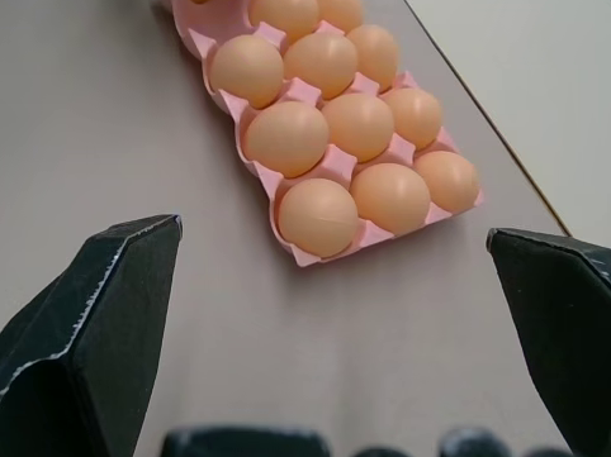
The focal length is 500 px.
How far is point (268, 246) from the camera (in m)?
0.256
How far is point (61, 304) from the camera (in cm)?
6.3
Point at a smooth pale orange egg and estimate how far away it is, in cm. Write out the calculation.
Position in the image: (392, 196)
Edges: (355, 177), (427, 213)
Span in pixels = √((427 − 355)² + (213 − 177)²) = 80 px
Real span ≈ 4.1 cm
Distance = focal length × real span / span in pixels = 500 × 4.1 / 80 = 25.6 cm
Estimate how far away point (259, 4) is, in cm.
30.7
